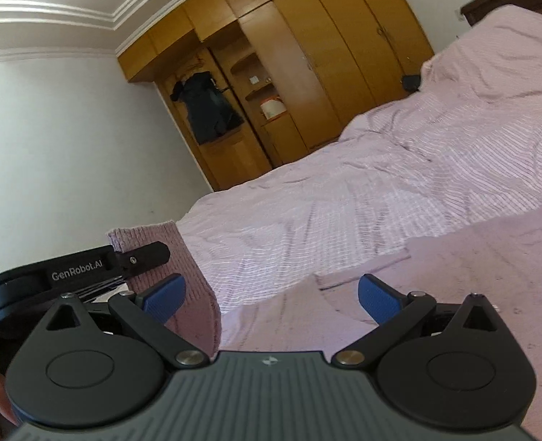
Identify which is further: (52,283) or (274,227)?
(274,227)

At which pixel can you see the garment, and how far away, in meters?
(471,276), 0.248 meters

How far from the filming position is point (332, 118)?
8.605 feet

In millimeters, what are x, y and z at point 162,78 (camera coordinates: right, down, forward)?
(-1626, -2104, 3392)

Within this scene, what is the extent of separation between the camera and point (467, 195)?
14.83 inches

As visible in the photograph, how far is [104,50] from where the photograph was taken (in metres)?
2.454

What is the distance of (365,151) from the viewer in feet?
3.140

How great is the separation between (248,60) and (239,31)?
1.319ft

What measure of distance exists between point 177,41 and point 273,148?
1868 millimetres

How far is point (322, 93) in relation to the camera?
2.528 m

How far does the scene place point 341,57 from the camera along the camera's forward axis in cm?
232.7

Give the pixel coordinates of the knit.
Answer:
(185, 273)

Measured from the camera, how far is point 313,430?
40mm

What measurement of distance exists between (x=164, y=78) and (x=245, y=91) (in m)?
1.339

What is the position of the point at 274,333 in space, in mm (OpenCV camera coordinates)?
(5, 158, 354)

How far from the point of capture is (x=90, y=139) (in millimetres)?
2138

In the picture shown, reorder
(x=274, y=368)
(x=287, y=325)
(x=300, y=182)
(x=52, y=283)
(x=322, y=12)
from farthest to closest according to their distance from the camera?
(x=322, y=12), (x=300, y=182), (x=287, y=325), (x=52, y=283), (x=274, y=368)

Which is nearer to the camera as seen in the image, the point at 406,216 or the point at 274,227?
the point at 406,216

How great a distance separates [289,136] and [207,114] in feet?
3.818
